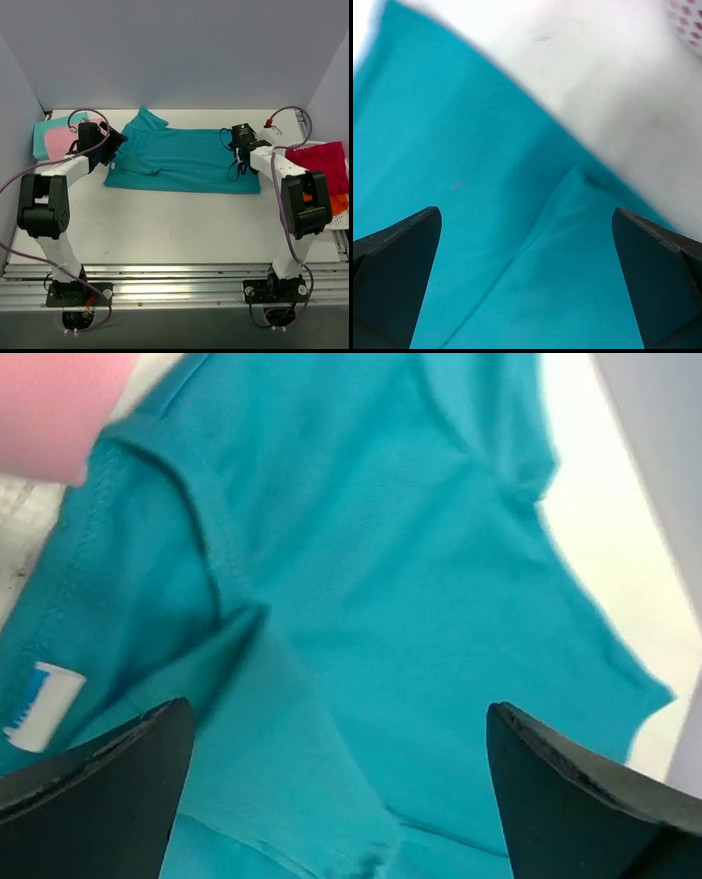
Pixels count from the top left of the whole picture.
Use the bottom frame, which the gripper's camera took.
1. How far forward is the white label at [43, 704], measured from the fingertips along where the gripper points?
0.4 in
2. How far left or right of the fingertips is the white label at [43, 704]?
left: 3.7 in
